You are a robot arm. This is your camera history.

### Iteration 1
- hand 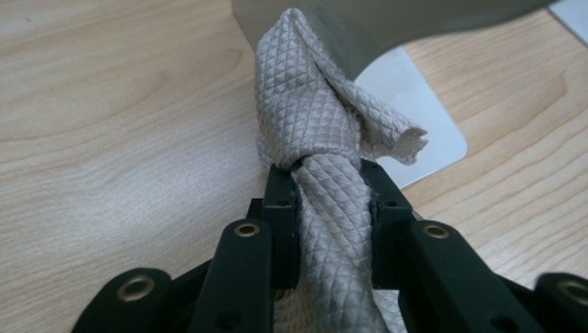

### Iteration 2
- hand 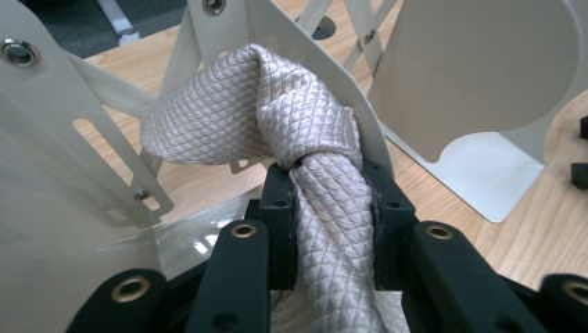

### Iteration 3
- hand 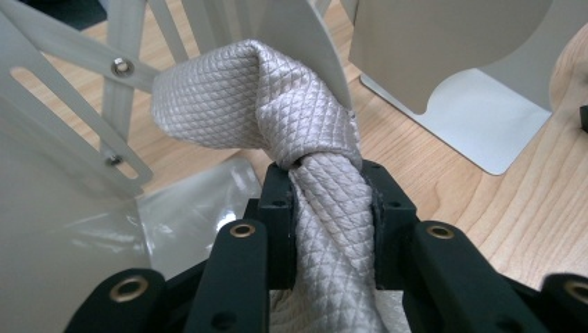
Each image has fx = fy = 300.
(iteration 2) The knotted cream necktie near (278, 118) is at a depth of 9.6 cm.
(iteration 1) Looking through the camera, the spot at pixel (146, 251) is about 12.8 cm away.

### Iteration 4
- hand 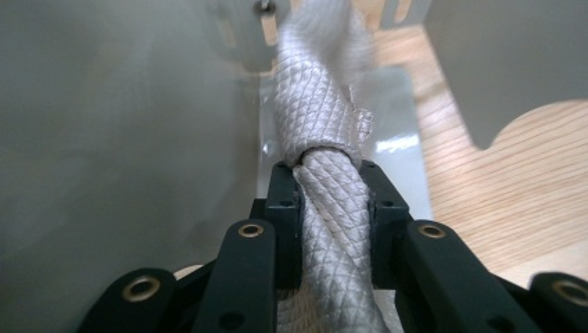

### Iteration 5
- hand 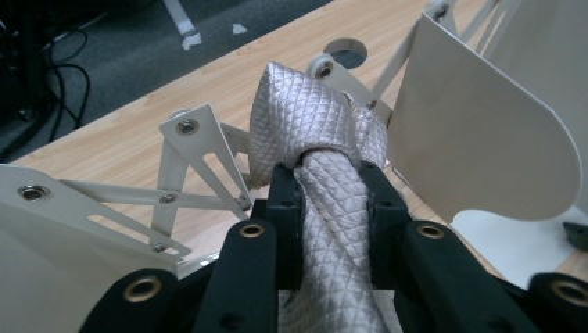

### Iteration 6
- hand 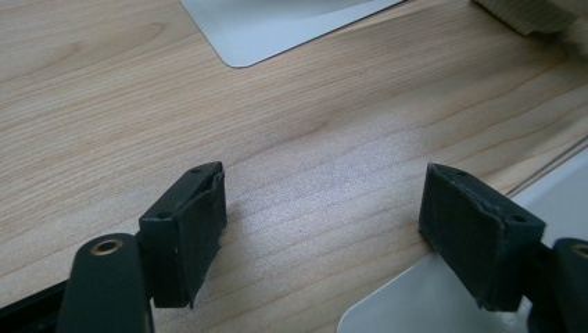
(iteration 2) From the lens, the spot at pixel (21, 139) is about 11.8 cm away.
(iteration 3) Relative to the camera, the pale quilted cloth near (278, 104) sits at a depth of 9.8 cm.
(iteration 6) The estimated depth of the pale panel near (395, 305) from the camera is 9.2 cm.
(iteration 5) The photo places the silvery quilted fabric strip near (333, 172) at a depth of 8.8 cm.
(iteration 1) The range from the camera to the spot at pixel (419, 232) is 7.1 cm.
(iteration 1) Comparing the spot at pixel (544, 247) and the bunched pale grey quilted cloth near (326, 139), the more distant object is the spot at pixel (544, 247).
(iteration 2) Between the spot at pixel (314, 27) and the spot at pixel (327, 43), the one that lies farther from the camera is the spot at pixel (327, 43).
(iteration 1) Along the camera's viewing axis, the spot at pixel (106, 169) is 13.7 cm out.
